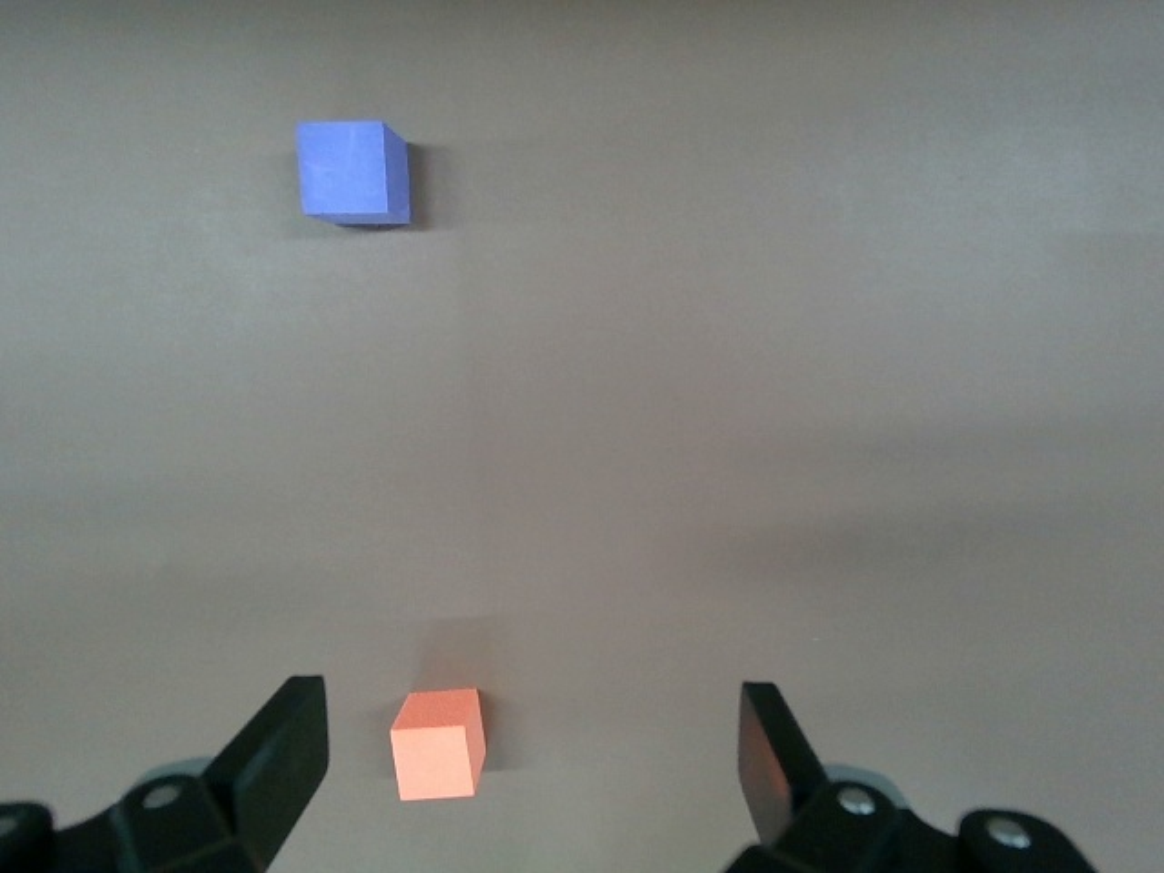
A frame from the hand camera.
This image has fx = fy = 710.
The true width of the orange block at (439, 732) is 7cm.
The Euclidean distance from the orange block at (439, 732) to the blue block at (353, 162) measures 43cm.
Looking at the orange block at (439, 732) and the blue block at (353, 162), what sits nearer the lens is the blue block.
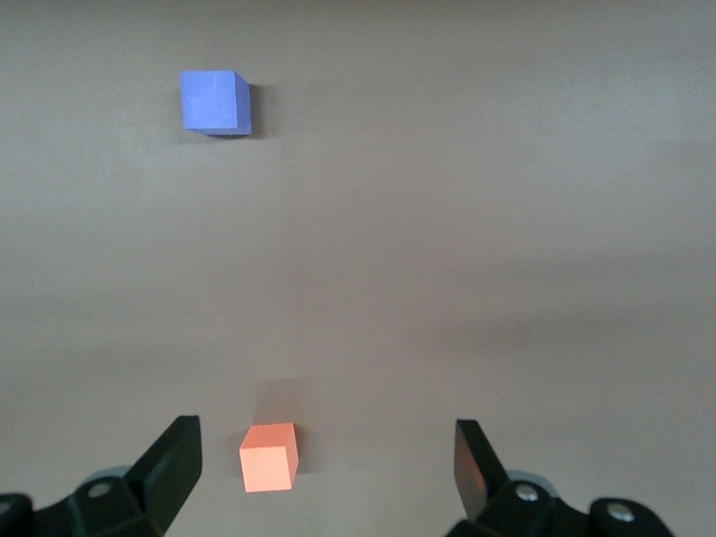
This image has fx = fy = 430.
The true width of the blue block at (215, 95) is 7cm.
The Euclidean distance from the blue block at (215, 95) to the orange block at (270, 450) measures 43cm.
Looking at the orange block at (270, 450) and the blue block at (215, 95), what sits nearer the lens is the blue block.
